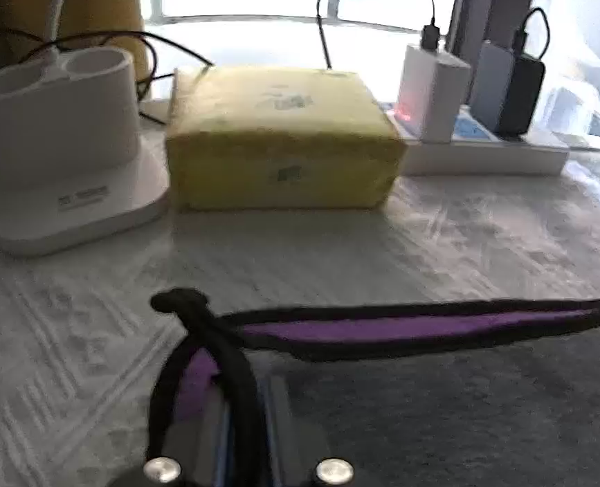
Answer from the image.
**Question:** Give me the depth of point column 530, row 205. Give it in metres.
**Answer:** Somewhere near 0.283 m.

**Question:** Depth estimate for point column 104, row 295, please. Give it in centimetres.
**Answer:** Roughly 16.8 cm from the viewpoint.

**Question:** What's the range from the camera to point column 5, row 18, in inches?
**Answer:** Depth: 8.7 in.

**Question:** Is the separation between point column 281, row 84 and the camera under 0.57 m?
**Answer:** yes

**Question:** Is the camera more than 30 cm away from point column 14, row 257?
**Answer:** no

